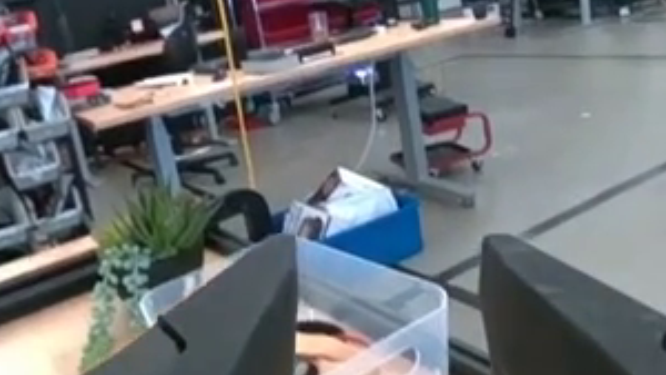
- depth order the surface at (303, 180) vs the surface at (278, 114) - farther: surface at (278, 114)
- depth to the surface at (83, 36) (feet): 14.3
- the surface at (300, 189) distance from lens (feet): 11.4
